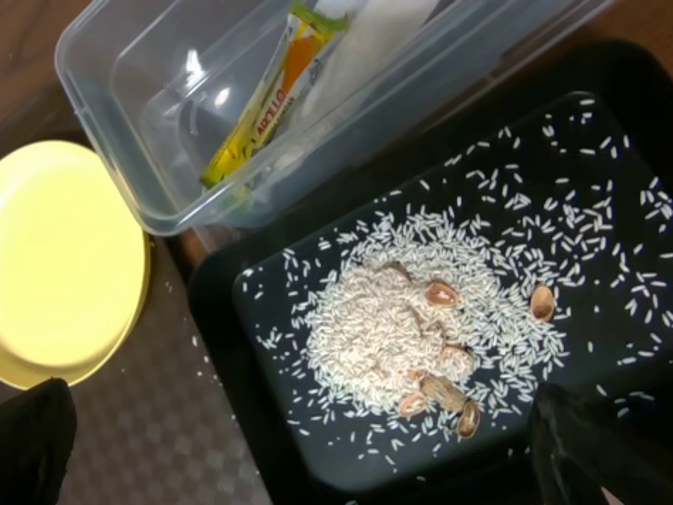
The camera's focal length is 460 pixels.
<question>What is the remaining forward travel for the fingers to reach the brown tray at (162, 458)?
A) 157 mm
B) 287 mm</question>
<answer>A</answer>
<question>L/R offset to the black tray at (606, 70) from the tips?
A) left: 164 mm
B) right: 164 mm</question>
<answer>B</answer>
<question>Align with the brown tray at (162, 458): left or right?
A) right
B) left</question>
<answer>B</answer>
<question>Would a 300 mm advance of the TCP along its approach vector fall short of the yellow plate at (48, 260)?
A) No
B) Yes</question>
<answer>A</answer>
<question>Determine whether the yellow plate is positioned to the right of the gripper in the frame.
A) No
B) Yes</question>
<answer>A</answer>
